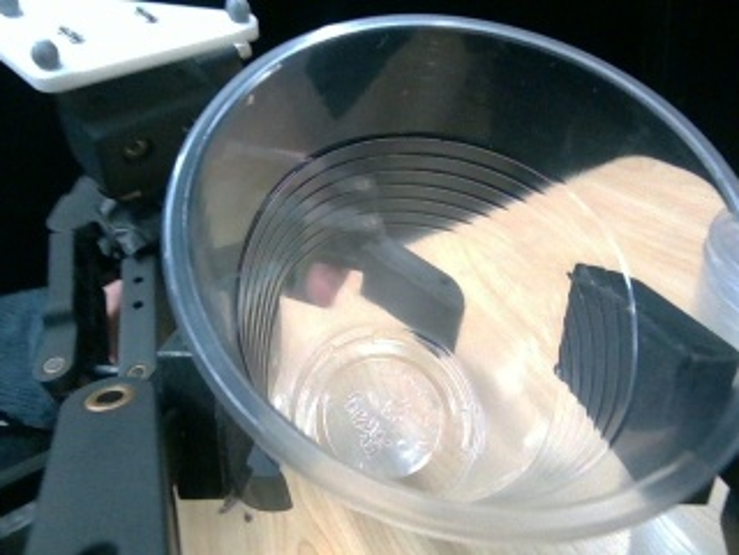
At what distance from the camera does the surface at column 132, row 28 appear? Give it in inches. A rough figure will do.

Approximately 6 inches.

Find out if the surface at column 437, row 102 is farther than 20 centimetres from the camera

No.

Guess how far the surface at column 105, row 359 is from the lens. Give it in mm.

Approximately 141 millimetres.

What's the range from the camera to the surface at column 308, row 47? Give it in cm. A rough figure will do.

Approximately 9 centimetres.

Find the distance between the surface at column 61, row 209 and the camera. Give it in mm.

Approximately 170 millimetres.

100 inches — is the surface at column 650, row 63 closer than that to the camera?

Yes.

